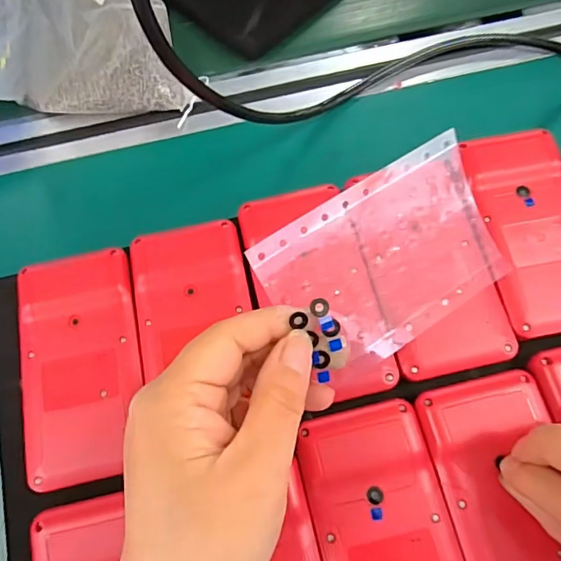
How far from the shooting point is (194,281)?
0.892ft

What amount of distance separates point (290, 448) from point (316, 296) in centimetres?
5.8

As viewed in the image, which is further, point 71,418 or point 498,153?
point 498,153

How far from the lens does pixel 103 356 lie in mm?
259

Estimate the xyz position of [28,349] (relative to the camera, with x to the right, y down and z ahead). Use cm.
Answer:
(-13.5, 3.7, 26.1)

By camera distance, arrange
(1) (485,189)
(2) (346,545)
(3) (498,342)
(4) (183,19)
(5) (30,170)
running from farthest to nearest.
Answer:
(4) (183,19), (5) (30,170), (1) (485,189), (3) (498,342), (2) (346,545)

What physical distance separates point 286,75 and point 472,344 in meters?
0.23

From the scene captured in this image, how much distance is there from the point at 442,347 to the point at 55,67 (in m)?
0.28

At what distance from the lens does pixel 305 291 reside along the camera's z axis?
199 millimetres

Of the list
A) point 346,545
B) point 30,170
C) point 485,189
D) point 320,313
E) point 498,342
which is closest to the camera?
point 320,313

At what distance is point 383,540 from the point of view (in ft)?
0.76

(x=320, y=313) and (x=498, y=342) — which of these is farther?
(x=498, y=342)

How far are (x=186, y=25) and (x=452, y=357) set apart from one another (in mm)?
302

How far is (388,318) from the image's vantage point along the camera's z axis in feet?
0.69

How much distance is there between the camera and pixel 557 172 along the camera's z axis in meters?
0.29

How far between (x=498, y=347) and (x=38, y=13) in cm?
30.8

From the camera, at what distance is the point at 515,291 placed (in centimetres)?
27.0

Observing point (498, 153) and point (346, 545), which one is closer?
point (346, 545)

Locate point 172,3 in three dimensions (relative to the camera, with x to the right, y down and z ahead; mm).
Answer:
(-84, -215, 373)

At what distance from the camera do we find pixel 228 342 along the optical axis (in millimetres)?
187

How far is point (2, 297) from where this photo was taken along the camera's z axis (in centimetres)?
29.5

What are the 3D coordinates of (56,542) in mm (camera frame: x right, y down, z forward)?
(-102, 119, 226)

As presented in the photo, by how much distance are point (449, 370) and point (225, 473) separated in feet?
0.46
